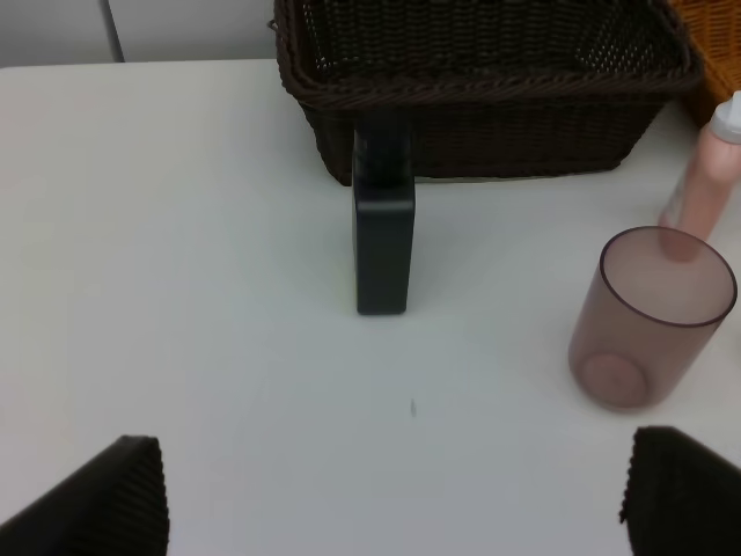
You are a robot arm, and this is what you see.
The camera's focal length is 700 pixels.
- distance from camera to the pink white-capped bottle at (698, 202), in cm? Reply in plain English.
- The estimated depth of the pink white-capped bottle at (698, 202) from the camera is 46.3 cm.
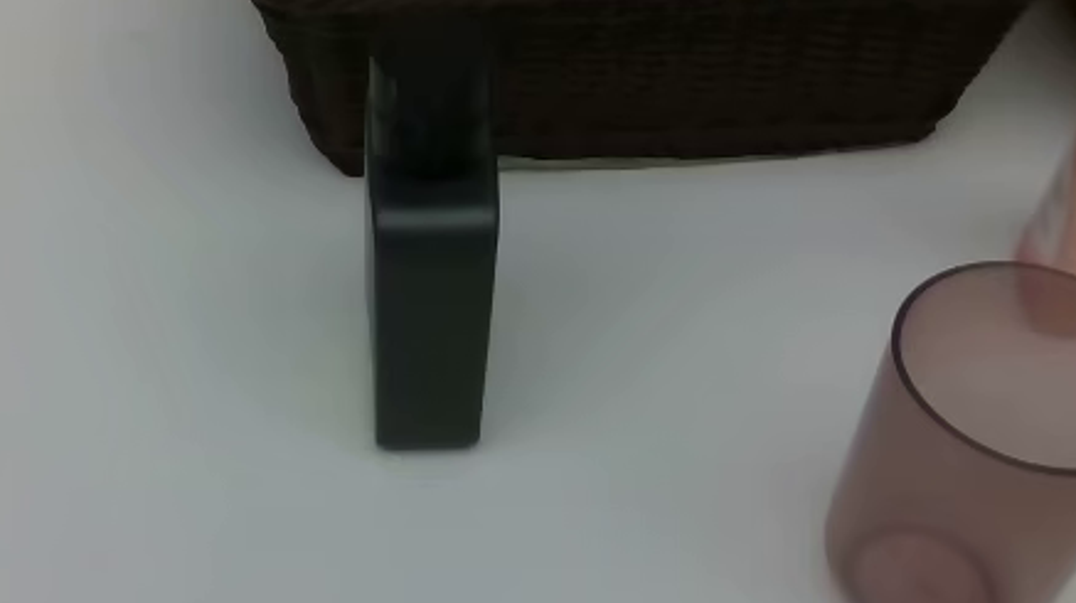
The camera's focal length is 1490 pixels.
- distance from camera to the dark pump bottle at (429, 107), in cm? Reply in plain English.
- The estimated depth of the dark pump bottle at (429, 107) from the camera is 38.2 cm.
